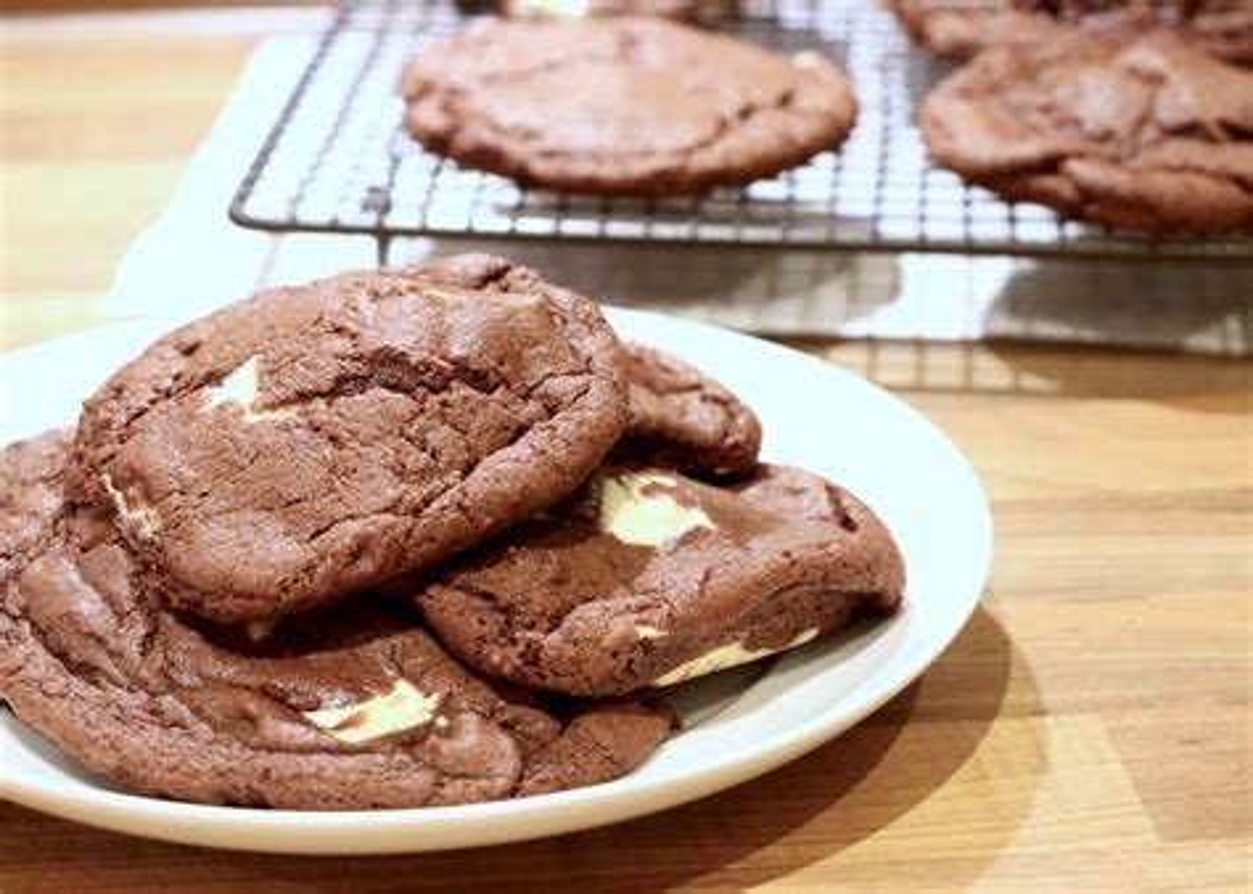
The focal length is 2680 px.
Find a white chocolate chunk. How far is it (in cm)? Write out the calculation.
Position in the image: (725, 659)
Endpoints: (654, 681), (815, 633)
Size in pixels = sqrt((815 - 654)**2 + (681 - 633)**2) = 168 px
True size ~ 2.8 cm
Depth = focal length * true size / size in pixels = 2680 * 2.8 / 168 = 44.7 cm
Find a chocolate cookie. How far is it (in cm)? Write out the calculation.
Position in the image: (347, 432)
Endpoints: (99, 501), (622, 358)
Size in pixels = sqrt((622 - 99)**2 + (501 - 358)**2) = 542 px
True size ~ 9.0 cm
Depth = focal length * true size / size in pixels = 2680 * 9.0 / 542 = 44.5 cm
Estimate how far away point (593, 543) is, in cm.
44.6
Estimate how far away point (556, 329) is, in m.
0.46
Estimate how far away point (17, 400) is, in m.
0.51
